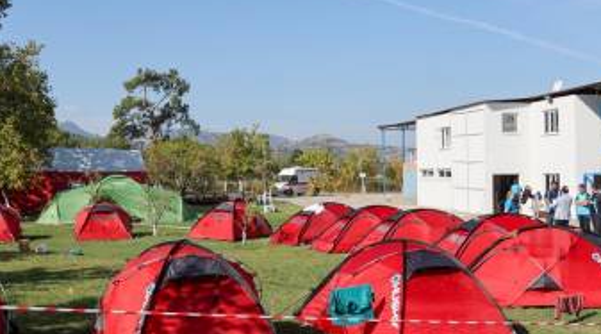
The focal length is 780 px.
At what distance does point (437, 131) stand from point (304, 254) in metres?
23.4

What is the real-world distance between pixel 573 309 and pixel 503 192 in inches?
1015

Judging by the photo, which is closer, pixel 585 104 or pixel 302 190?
pixel 585 104

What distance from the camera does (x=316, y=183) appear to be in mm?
64694

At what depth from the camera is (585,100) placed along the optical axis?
30222mm

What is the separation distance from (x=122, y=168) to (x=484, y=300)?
40.2 meters

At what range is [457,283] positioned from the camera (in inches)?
350

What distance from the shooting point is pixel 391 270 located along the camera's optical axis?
903 cm

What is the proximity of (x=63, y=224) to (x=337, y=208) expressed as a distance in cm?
1482

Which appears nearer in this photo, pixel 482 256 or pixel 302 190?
pixel 482 256

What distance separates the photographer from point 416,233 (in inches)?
691

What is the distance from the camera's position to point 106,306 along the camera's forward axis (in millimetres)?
9617

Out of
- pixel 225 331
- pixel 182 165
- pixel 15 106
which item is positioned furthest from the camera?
pixel 182 165

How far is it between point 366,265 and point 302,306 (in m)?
1.43

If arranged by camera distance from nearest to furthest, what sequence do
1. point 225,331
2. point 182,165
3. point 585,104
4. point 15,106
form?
point 225,331, point 585,104, point 15,106, point 182,165

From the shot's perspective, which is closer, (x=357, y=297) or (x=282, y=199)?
(x=357, y=297)

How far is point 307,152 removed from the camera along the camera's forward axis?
80.0 metres

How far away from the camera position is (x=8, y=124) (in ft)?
112

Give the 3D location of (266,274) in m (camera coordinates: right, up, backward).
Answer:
(-0.69, -2.23, -16.38)

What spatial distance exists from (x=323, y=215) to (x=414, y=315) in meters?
13.3

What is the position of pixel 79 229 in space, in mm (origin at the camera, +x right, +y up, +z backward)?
(-6785, -1971, -25303)

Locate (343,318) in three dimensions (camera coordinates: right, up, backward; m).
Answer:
(0.50, -1.77, -9.05)

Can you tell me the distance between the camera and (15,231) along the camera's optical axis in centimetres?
2498
